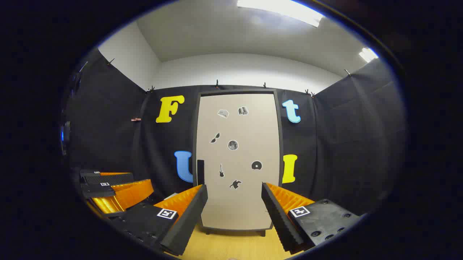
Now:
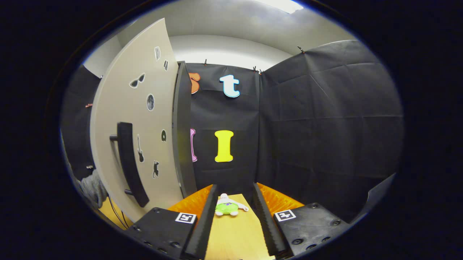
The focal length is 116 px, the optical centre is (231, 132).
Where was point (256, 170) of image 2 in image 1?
[311, 188]
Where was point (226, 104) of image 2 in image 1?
[289, 129]
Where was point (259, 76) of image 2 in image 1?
[312, 99]
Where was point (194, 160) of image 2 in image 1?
hidden
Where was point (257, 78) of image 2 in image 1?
[310, 101]
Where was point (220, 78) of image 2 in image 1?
[283, 104]
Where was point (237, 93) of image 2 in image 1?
[298, 118]
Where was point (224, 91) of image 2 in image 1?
[288, 117]
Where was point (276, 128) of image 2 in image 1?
[333, 149]
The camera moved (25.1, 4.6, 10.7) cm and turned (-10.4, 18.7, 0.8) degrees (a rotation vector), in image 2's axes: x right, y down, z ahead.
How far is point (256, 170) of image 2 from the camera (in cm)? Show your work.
Same point in image 1: (311, 188)
Lens distortion: too large to triangulate
Estimated depth ≈ 103.5 cm
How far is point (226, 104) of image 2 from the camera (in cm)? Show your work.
Same point in image 1: (289, 129)
Lens distortion: too large to triangulate
Estimated depth ≈ 95.1 cm
